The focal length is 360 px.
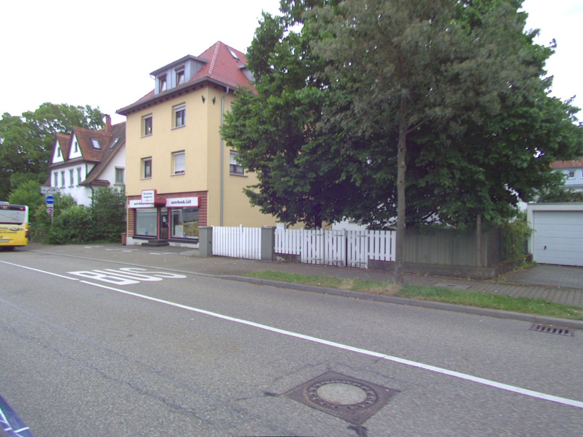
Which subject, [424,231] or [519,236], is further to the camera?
[519,236]

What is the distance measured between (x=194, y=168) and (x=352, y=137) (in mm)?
13266

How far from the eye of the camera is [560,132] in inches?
331

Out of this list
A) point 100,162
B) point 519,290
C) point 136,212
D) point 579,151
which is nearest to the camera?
point 519,290

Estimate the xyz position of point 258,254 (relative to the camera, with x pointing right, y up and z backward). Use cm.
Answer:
(-127, -134, -1406)

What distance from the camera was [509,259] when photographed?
1149 cm

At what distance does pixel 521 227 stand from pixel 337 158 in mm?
7332

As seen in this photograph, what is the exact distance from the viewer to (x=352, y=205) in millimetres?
11603

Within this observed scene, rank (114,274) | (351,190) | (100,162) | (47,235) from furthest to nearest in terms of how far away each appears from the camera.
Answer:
(100,162) > (47,235) > (351,190) > (114,274)

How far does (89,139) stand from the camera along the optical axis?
3192 centimetres

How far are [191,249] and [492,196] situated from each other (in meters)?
15.5

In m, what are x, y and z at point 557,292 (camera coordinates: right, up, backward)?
(5.23, -1.42, -7.33)

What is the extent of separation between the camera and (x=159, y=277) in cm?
1036

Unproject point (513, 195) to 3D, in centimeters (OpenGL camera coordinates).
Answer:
(668, 66, -1114)

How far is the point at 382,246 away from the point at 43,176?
131 feet

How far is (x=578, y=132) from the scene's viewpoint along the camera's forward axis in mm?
9484

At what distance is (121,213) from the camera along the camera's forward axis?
96.2 feet

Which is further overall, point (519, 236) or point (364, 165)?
point (519, 236)

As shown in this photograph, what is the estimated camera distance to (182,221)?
27.1m

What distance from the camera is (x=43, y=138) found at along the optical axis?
4305 centimetres

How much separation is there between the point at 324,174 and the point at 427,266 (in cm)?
422

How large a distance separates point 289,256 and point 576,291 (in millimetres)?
7936

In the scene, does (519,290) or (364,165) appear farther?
(364,165)
